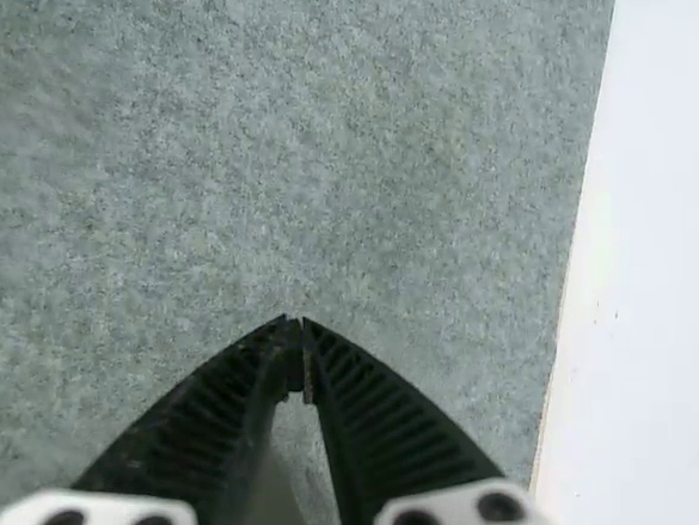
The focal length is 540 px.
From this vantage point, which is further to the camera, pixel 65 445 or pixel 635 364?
pixel 635 364

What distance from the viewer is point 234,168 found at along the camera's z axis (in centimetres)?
27.2

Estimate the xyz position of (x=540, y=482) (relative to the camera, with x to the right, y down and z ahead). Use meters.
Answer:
(0.146, 0.168, 0.423)

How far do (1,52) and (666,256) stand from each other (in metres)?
0.413

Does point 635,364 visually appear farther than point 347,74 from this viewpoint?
Yes

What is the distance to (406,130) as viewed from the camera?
329mm

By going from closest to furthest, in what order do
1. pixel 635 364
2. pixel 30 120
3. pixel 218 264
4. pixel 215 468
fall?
1. pixel 215 468
2. pixel 30 120
3. pixel 218 264
4. pixel 635 364

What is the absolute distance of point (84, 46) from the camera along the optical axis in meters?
0.235

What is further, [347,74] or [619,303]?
[619,303]

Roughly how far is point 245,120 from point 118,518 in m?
0.229

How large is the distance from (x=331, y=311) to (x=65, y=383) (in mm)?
135

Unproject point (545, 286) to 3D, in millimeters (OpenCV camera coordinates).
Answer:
(141, 17, 396)

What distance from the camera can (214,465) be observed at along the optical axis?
0.086 m

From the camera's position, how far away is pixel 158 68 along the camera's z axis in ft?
0.824

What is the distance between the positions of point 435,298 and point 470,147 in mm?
101

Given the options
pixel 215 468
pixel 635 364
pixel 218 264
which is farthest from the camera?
pixel 635 364

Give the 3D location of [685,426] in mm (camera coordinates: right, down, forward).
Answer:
(222, 108, 366)

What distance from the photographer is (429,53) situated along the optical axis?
33.7 centimetres

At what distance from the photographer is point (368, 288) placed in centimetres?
31.6

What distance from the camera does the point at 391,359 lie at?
32.5 centimetres

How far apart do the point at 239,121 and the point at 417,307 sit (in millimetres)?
152

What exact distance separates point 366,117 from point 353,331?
123 mm

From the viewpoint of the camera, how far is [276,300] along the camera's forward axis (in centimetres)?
28.5
